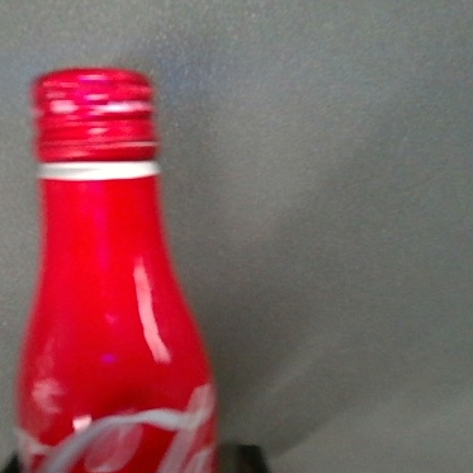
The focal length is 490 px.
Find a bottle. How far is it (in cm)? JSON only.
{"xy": [116, 375], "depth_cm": 11.0}
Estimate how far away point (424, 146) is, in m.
0.141
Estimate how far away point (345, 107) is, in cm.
13.7
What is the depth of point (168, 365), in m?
0.115
